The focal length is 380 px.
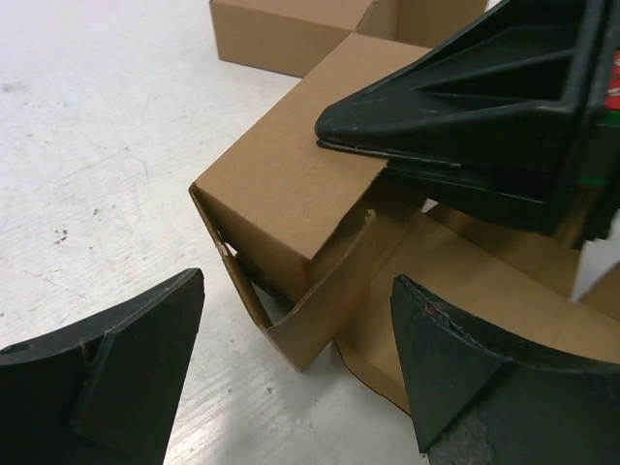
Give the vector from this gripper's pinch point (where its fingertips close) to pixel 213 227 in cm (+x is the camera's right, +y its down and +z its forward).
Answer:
(-3.4, -2.1, 0.8)

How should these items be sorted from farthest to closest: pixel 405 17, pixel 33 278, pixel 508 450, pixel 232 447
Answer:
pixel 405 17 > pixel 33 278 > pixel 232 447 > pixel 508 450

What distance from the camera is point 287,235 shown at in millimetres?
127

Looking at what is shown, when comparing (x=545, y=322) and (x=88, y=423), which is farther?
(x=545, y=322)

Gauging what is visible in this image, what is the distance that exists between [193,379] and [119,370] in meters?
0.128

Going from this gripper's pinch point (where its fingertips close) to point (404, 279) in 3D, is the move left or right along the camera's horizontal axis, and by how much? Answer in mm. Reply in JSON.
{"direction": "right", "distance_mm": 39}

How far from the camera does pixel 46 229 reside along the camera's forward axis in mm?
251

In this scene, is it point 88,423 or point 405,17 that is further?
point 405,17

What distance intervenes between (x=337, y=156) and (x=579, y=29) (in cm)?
8.6

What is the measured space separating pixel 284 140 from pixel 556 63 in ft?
0.300

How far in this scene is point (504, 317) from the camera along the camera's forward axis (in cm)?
21.7

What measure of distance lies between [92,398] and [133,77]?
331 mm

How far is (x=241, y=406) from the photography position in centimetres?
19.8

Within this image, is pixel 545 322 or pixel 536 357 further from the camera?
pixel 545 322

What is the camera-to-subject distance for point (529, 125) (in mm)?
101

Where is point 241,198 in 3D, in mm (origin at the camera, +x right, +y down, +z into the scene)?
(-24, -14, 138)

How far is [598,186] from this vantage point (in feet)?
0.352

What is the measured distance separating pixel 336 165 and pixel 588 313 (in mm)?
183

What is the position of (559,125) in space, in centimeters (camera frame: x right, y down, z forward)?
(6.5, -2.9, 9.7)

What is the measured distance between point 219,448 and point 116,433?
4.67 inches

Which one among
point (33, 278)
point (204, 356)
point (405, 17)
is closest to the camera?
point (204, 356)

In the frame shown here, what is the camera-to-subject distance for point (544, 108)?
0.315 feet

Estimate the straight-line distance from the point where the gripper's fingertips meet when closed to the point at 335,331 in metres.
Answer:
0.066

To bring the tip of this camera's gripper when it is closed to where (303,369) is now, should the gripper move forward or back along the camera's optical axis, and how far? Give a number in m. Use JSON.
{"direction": "forward", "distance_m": 0.053}

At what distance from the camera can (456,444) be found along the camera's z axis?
8.1 cm

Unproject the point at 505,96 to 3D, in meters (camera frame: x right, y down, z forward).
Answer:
(0.063, -0.045, 0.121)

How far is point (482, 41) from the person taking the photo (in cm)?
13.3
